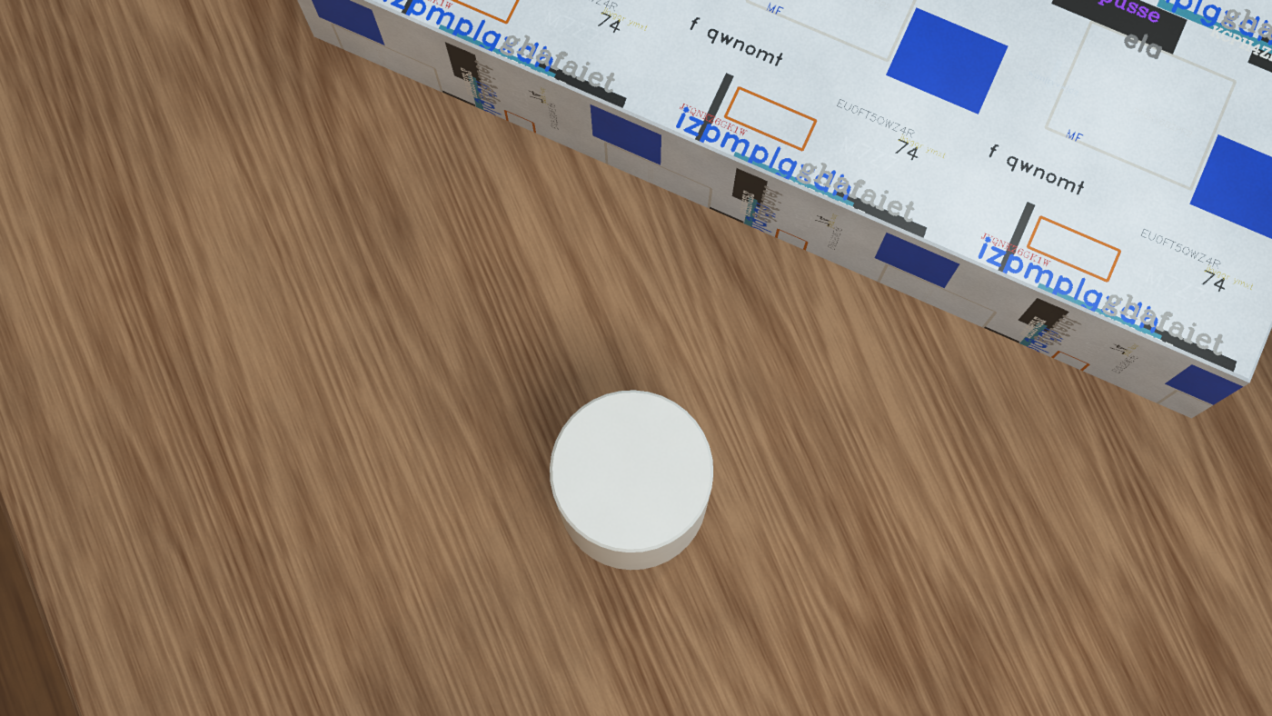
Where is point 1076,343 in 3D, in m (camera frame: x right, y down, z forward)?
(0.128, -0.004, 0.548)

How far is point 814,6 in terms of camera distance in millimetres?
535

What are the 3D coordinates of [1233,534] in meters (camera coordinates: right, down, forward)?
(0.178, 0.053, 0.561)

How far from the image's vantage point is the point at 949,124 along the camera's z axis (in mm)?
527

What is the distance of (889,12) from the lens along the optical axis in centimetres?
53.4

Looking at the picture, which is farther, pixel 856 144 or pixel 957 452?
pixel 957 452

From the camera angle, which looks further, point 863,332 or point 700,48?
point 863,332

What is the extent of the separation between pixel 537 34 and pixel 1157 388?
208mm

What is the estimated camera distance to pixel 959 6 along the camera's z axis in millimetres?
534

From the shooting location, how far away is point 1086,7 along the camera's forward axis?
53.4cm

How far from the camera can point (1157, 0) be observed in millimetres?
535

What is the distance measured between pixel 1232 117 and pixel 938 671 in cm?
17.9

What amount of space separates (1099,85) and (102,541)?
0.319m

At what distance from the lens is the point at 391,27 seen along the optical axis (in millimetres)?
549

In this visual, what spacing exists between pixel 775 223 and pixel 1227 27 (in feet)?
0.459

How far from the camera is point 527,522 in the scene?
1.845 ft
